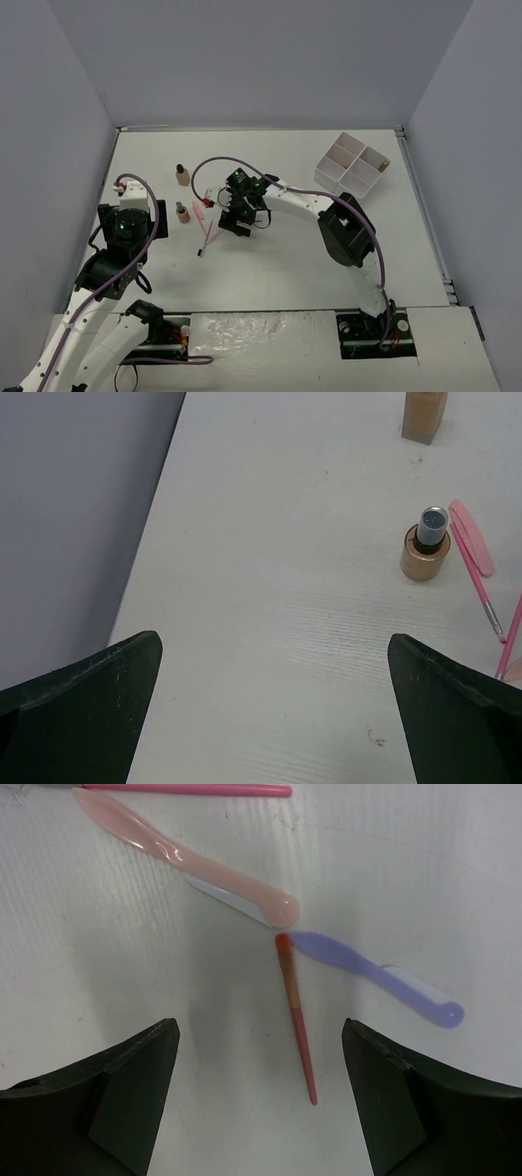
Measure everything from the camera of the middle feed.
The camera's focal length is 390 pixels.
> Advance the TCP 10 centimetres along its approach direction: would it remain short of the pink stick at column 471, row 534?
Yes
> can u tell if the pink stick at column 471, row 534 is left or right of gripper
Right
